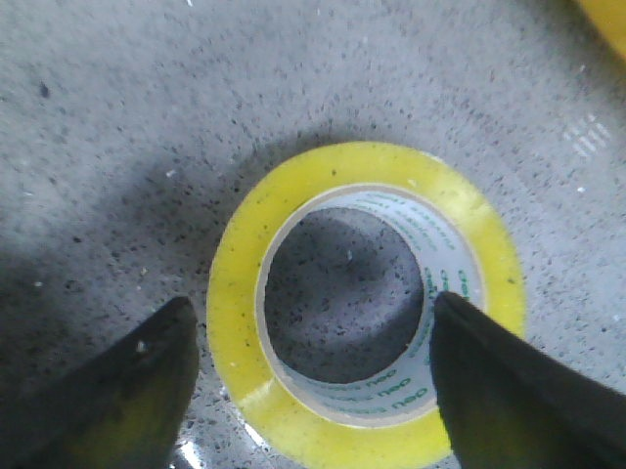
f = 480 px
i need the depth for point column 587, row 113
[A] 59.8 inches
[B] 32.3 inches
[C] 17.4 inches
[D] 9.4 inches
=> [D]
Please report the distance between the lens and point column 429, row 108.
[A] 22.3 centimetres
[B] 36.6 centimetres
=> [A]
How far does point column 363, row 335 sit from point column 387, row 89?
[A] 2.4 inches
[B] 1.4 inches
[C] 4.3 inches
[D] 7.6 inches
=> [C]
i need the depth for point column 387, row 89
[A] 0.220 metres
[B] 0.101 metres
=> [A]
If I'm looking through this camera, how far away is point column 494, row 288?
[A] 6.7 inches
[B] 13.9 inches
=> [A]
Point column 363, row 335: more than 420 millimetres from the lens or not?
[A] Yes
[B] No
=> [B]
